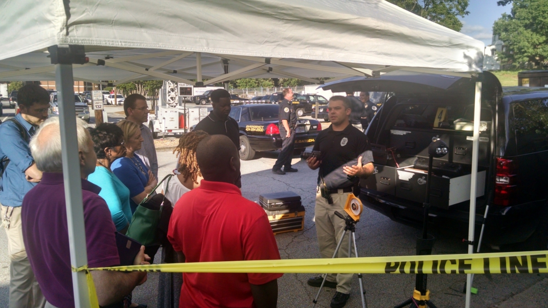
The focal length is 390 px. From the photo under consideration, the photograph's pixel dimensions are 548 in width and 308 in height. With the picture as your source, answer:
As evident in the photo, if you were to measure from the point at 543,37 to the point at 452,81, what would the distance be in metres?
77.3

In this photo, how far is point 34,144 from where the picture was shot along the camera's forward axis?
1844 millimetres

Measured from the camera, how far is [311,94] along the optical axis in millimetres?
32344

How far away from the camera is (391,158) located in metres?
4.94

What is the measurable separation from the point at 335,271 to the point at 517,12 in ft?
275

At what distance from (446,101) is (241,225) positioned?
3736mm

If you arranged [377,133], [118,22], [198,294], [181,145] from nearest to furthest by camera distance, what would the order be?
1. [118,22]
2. [198,294]
3. [181,145]
4. [377,133]

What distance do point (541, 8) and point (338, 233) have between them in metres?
77.8

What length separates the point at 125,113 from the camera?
4.39m

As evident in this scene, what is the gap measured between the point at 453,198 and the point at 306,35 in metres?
2.26

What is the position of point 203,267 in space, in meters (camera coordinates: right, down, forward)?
(-0.30, 0.49, 1.66)

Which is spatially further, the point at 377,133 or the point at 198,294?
the point at 377,133

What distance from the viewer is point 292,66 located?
4234mm

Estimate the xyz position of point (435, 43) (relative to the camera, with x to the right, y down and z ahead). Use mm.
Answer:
(1143, -778, 2725)

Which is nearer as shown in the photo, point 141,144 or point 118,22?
point 118,22

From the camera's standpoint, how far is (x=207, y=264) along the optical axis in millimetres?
1672

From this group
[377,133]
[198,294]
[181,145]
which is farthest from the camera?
[377,133]

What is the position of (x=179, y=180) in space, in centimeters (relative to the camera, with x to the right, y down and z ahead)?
(-69, 19, 283)

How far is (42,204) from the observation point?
179cm

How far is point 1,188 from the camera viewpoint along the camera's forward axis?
321cm

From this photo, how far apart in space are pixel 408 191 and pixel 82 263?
3.56 m

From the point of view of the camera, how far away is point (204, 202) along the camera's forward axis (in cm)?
180
